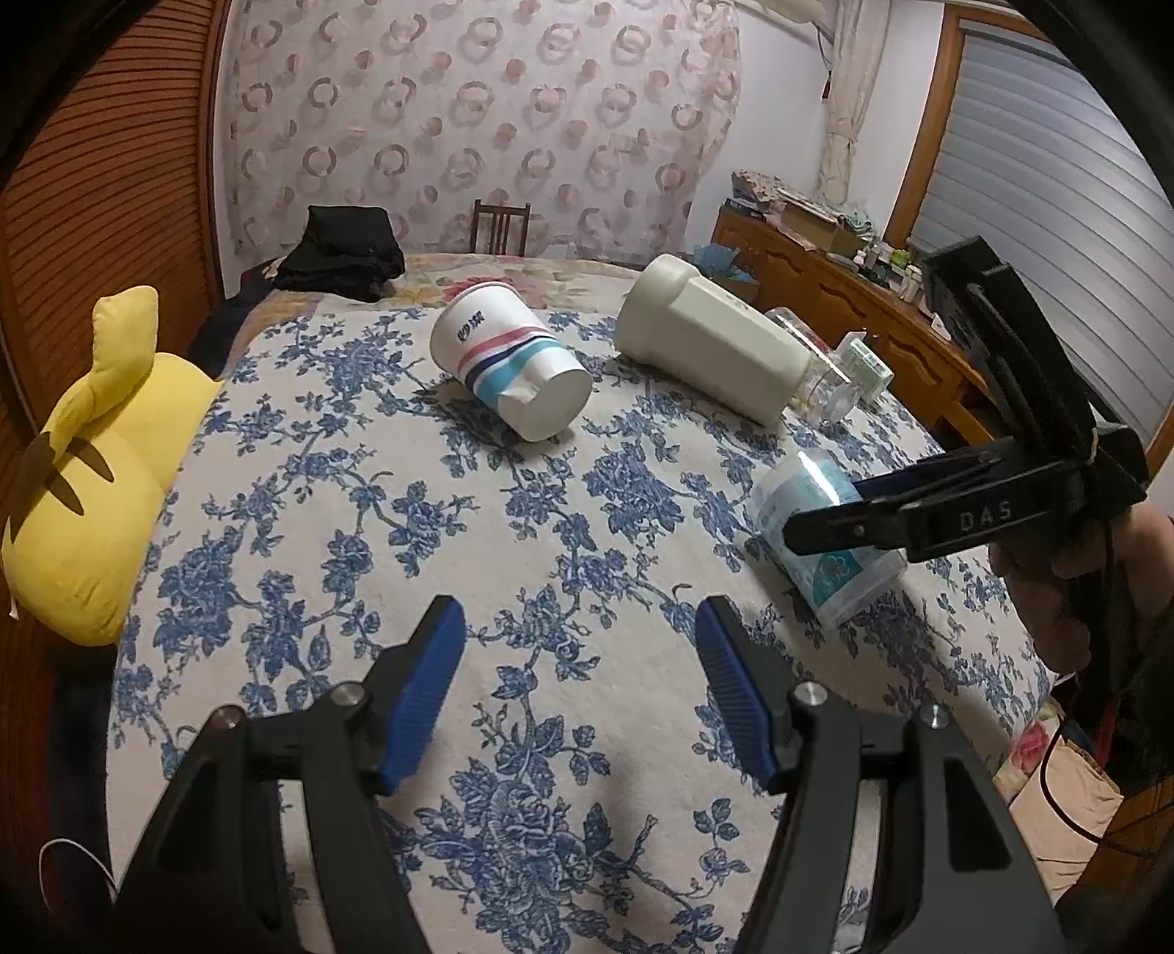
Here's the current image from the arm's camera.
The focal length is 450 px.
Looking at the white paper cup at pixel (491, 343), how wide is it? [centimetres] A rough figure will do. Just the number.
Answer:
6
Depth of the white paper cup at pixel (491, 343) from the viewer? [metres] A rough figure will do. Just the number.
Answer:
0.24
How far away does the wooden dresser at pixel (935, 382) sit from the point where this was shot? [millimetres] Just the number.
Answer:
1060
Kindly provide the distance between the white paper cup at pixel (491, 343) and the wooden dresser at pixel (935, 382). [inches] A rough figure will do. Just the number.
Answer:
56
